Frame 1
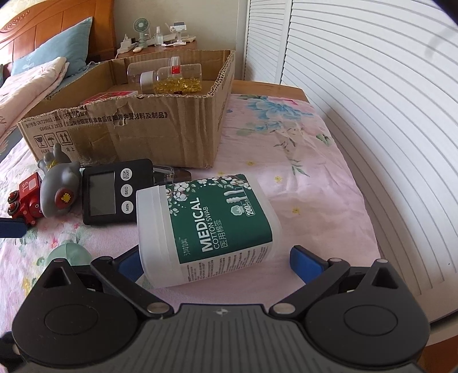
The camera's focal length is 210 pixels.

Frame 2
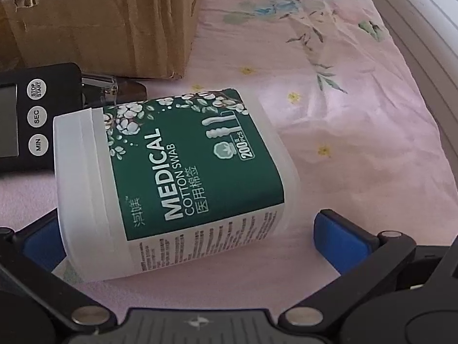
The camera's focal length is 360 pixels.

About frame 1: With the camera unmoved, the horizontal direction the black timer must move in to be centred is right.
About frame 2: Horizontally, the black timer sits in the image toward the left.
